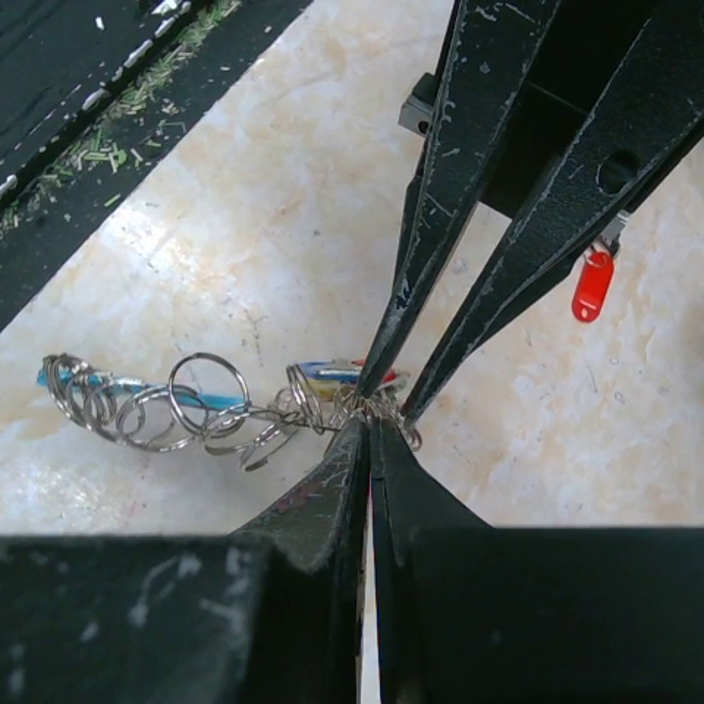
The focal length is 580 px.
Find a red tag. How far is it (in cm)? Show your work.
Position in the image: (599, 263)
Edge pixels: (583, 321), (603, 252)
Apparent span = sqrt((603 - 583)^2 + (321 - 252)^2) = 72 px
Real span: about 4.8 cm
Distance from the camera = focal length * real span / apparent span = 580 * 4.8 / 72 = 38.7 cm
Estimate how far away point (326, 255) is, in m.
0.328
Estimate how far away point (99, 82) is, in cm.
29.0
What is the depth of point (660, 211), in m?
0.405
